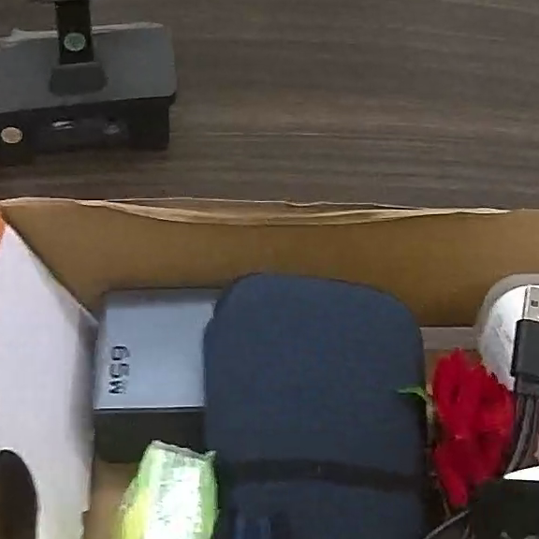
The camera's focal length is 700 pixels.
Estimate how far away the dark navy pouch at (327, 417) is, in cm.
20.6
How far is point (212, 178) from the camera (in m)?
0.346
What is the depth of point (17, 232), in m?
0.225
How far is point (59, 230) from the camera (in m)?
0.227
